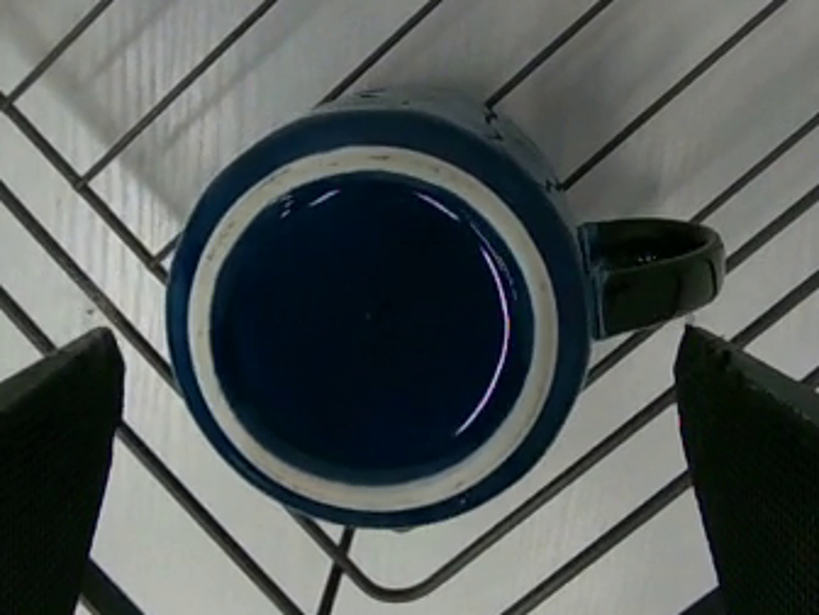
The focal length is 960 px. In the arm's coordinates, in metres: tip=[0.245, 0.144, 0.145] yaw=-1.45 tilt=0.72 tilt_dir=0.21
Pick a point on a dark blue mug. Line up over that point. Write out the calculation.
Dark blue mug: pixel (391, 298)
Going straight down, the gripper lands at: (407, 303)
Error right in the image ≈ -0.003 m
Error up in the image ≈ 0.000 m
Image right, in the arm's axes = (cos(yaw), sin(yaw)) = (cos(-1.45), sin(-1.45)) = (0.121, -0.993)
Image up, in the arm's axes = (-sin(yaw), cos(yaw)) = (0.993, 0.121)
Move = error right · image right + error up · image up = -0.003 · (0.121, -0.993) + 0.000 · (0.993, 0.121) = (0.000, 0.003) m
New position = tip + move = (0.245, 0.144) + (0.000, 0.003) = (0.245, 0.147) m
Length of the move = √(0.000² + 0.003²) = 0.003 m
Lined up already (within 0.02 m)? 0.003 < 0.02, so yes
